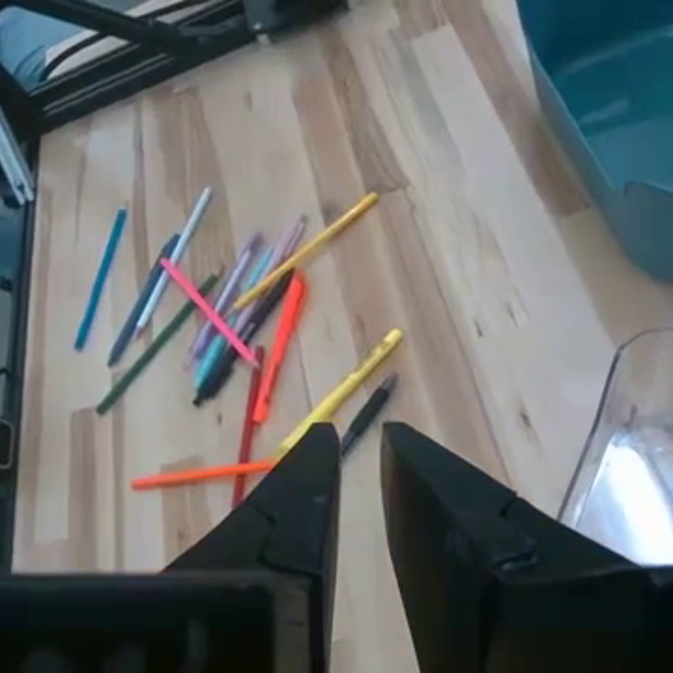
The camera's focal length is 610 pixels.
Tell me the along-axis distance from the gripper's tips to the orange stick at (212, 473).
The orange stick at (212, 473) is 303 mm ahead.
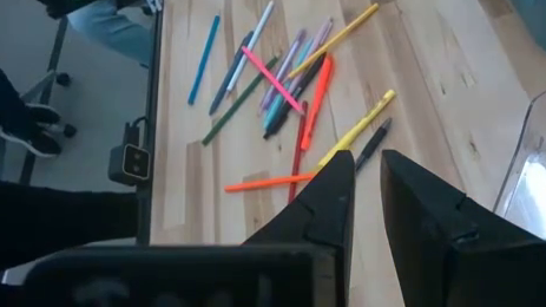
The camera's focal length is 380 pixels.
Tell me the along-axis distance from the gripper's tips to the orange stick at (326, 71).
The orange stick at (326, 71) is 398 mm ahead.
